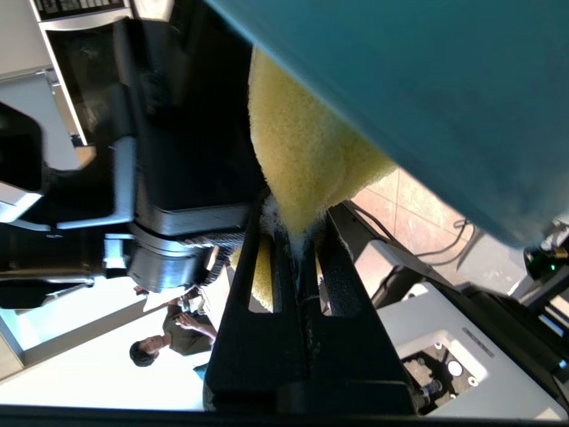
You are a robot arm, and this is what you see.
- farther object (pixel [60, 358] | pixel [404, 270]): pixel [60, 358]
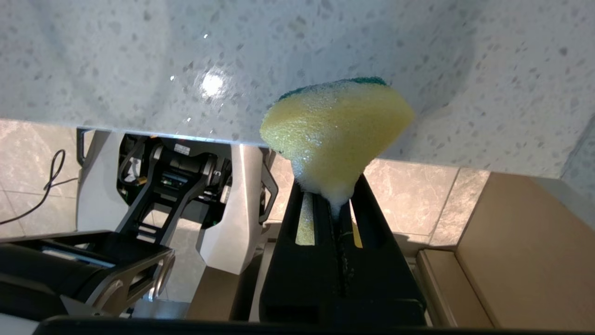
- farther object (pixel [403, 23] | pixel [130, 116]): pixel [130, 116]
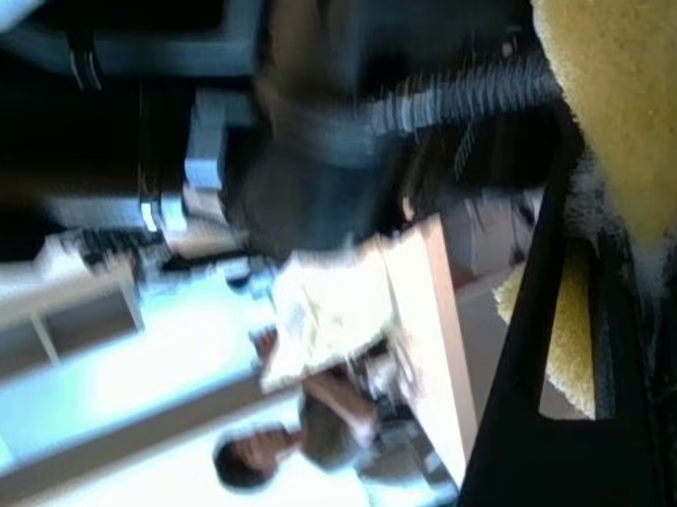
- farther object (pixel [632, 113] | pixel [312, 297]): pixel [312, 297]
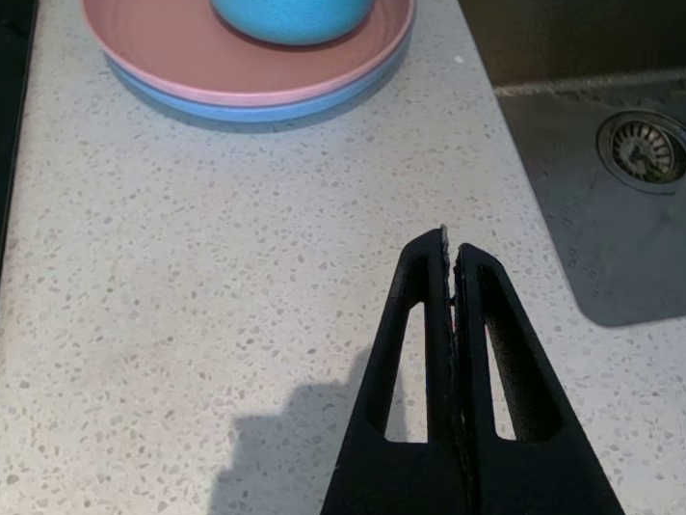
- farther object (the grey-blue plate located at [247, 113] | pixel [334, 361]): the grey-blue plate located at [247, 113]
